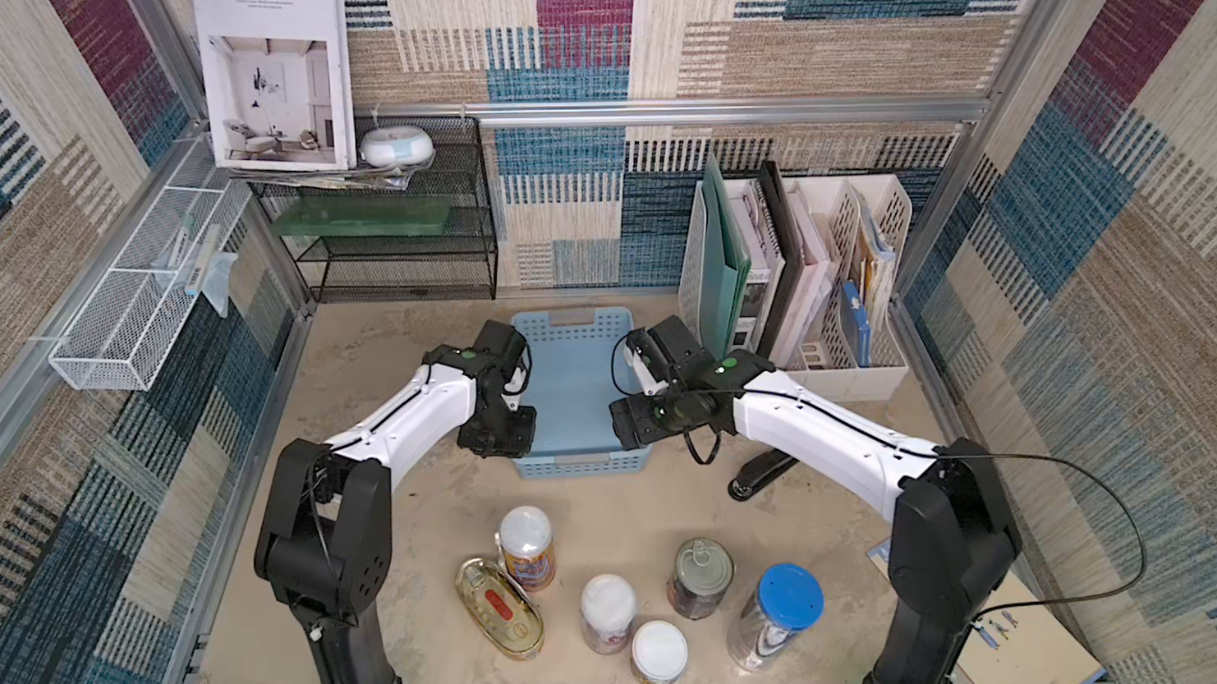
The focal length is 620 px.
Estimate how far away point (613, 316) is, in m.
1.096
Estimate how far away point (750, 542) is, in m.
0.912
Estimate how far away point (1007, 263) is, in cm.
96.0
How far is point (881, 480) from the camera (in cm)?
50.1
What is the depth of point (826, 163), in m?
1.066
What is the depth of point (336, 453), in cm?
51.7
